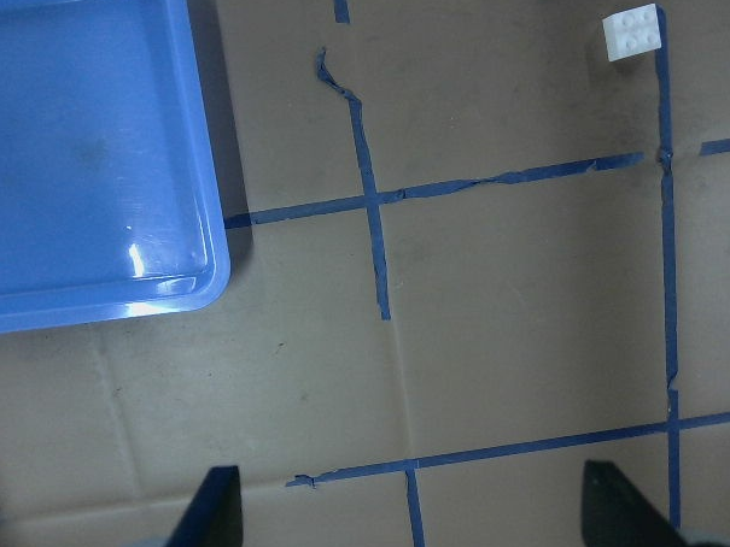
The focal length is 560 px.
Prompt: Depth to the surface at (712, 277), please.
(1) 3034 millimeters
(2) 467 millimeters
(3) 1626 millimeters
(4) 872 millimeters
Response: (2) 467 millimeters

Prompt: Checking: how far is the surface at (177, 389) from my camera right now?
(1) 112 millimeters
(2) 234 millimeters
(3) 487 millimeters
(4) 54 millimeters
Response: (3) 487 millimeters

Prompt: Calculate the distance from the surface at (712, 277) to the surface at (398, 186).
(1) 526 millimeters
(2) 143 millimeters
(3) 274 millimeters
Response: (3) 274 millimeters

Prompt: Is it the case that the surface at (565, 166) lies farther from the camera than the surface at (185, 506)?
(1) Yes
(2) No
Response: (2) No

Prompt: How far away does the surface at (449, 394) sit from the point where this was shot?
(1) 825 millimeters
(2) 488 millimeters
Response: (2) 488 millimeters

